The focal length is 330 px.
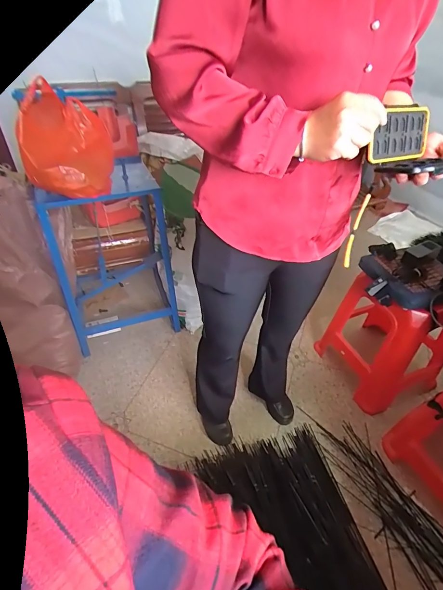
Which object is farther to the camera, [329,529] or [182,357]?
[182,357]

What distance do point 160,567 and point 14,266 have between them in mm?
1165

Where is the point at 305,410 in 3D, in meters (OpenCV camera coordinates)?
(0.343, 0.474, 1.336)

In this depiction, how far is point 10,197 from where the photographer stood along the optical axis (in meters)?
1.160

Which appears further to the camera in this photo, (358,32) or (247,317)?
(247,317)

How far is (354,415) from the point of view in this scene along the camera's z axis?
1.329 metres

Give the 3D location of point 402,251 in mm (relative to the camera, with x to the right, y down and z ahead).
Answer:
(674, -160, 1210)

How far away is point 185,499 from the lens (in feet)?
0.742

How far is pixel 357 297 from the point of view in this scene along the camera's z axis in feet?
4.224

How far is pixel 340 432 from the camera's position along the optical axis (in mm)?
1265

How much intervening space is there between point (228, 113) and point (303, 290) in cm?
53.7

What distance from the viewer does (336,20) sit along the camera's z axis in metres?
0.417

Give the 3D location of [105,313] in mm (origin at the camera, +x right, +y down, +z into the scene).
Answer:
(-656, 105, 1835)

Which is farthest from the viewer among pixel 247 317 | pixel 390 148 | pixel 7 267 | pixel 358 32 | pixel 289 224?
pixel 7 267

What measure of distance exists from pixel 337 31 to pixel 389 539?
129.9 cm

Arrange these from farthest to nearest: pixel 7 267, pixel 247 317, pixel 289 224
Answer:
pixel 7 267 → pixel 247 317 → pixel 289 224

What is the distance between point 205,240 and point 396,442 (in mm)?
1059

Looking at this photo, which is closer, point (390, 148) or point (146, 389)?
point (390, 148)

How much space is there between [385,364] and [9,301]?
1.410 m

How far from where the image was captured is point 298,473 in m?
1.081

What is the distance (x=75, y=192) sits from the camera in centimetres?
108.1

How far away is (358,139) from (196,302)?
131.4cm

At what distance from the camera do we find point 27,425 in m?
0.161
